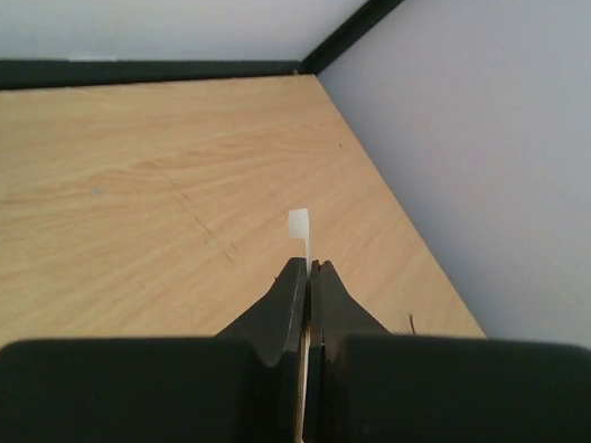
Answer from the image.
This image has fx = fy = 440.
[INFO] camera depth of point (187, 276): 0.317m
[INFO] range to point (46, 91): 0.305m
[INFO] point (165, 186) depth: 0.342m
